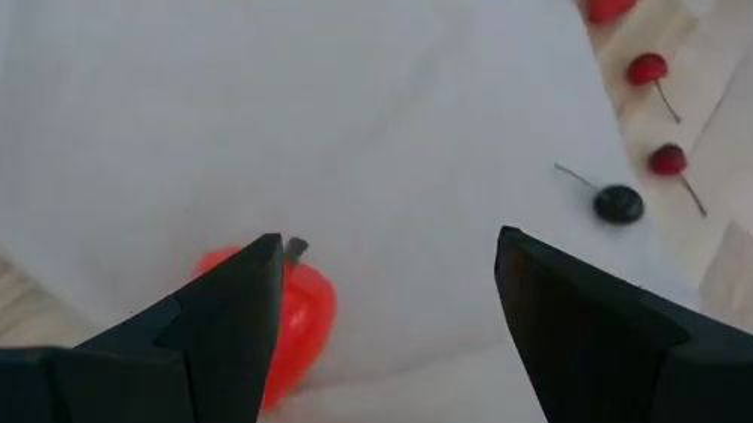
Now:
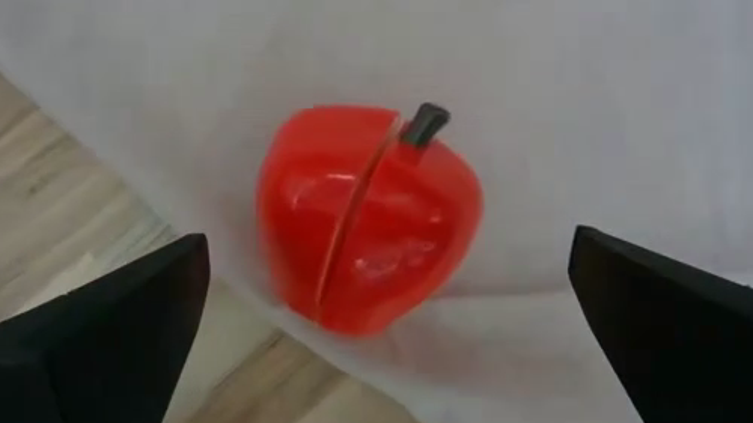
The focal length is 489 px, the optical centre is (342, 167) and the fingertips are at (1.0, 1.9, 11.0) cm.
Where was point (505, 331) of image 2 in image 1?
[367, 411]
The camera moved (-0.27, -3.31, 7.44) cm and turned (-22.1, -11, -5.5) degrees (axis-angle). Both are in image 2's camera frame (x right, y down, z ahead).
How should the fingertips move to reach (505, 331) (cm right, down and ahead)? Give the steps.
Same point in image 1: (367, 411)
Lens distortion: small
With the camera's turn undone = (367, 411) rotated by (22.1, 11, 5.5) degrees = (443, 213)
Disparity in y = 213 - 331 = -118 px
Pixels from centre = 213 - 167 = 46 px
Depth = (focal length * move down - pixels from centre * move ahead) / disparity = (489 * (-3.31) - 46 * 7.44) / (-118) = (-1618.59 - 342.24) / (-118) = -1960.83 / (-118) = 16.6 cm
Right of the camera = (x - centre x) * depth / focal length = (505 - 342) * 16.6 / 489 = 5.5 cm
Down from the camera = (y - centre y) * depth / focal length = (331 - 167) * 16.6 / 489 = 5.6 cm
Offset = (right, down, depth) - fingertips = (5.5, 5.6, 16.6) - (1.0, 1.9, 11.0) = (4.5, 3.7, 5.6) cm
Between the fingers? no
